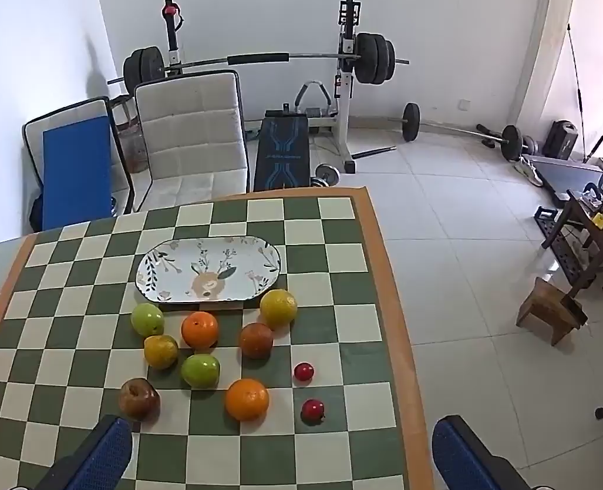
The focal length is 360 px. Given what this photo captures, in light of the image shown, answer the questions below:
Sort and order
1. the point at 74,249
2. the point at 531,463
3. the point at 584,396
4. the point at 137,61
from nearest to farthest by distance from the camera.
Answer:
the point at 74,249, the point at 531,463, the point at 584,396, the point at 137,61

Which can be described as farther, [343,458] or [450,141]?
[450,141]

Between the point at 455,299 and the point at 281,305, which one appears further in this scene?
the point at 455,299

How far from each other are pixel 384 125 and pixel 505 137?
0.985 meters

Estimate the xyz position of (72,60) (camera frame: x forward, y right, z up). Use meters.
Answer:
(1.477, -1.174, 1.063)

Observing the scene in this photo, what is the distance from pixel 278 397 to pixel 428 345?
3.428 feet

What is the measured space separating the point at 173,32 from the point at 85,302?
5.697ft

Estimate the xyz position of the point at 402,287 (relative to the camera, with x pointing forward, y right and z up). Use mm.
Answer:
(1583, 456, -179)

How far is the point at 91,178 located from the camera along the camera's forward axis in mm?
1165

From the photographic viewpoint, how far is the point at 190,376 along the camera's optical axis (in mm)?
491

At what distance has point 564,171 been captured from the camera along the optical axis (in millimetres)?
2380

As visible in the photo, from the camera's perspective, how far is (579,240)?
1892 millimetres

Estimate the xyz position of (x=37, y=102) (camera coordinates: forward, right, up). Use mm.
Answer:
(1202, -1130, 703)

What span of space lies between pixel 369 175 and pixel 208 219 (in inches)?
62.04

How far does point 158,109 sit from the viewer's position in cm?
124.3

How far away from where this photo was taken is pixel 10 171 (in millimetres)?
1045

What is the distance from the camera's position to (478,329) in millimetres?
1430

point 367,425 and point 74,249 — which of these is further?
point 74,249

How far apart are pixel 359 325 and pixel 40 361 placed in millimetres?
601

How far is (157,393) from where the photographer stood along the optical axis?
1.652 ft

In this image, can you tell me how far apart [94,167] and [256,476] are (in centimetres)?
119.5

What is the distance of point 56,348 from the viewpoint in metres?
0.550

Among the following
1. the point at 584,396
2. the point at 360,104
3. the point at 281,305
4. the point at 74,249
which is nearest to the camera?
the point at 281,305
